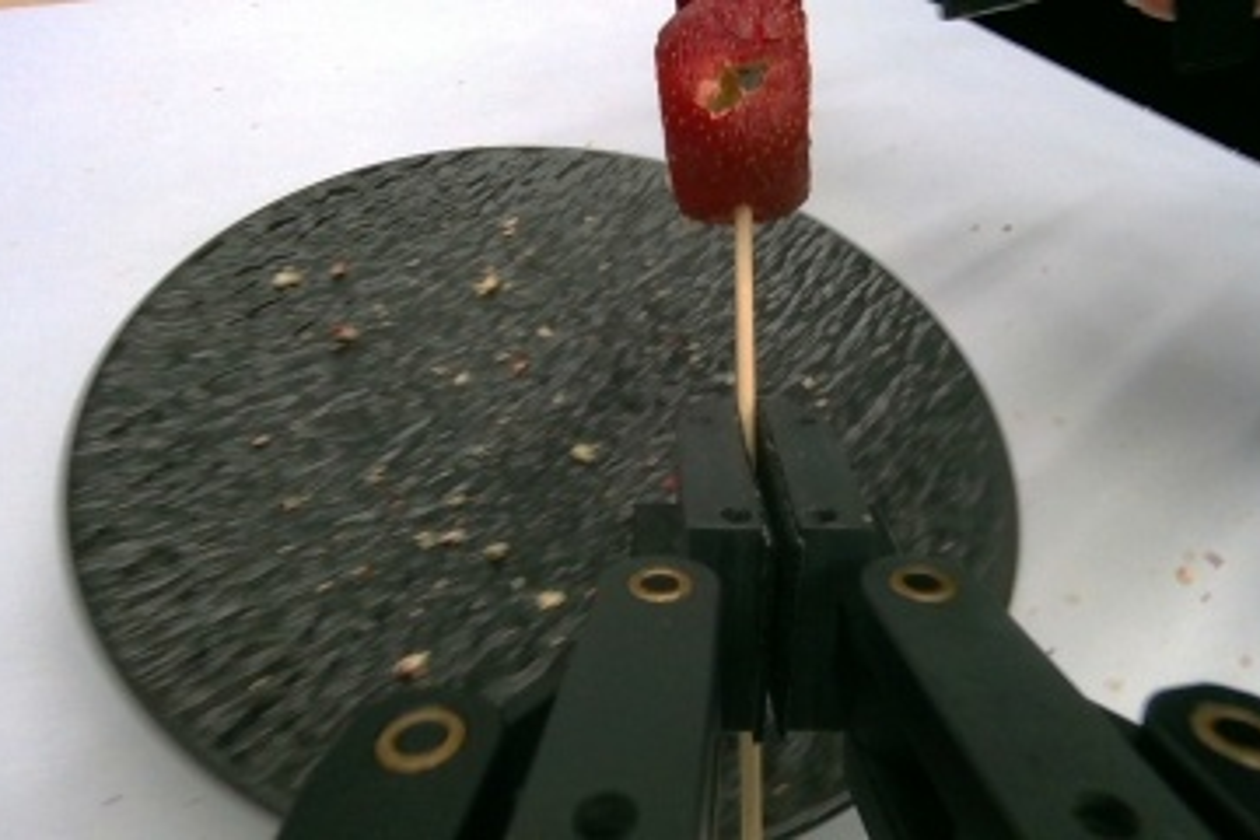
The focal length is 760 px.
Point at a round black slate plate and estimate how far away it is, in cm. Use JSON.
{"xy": [442, 323], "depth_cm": 20.3}
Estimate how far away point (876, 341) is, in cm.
21.5
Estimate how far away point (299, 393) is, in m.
0.176
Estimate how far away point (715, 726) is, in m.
0.061
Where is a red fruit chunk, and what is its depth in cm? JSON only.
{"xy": [733, 43], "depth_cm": 9.8}
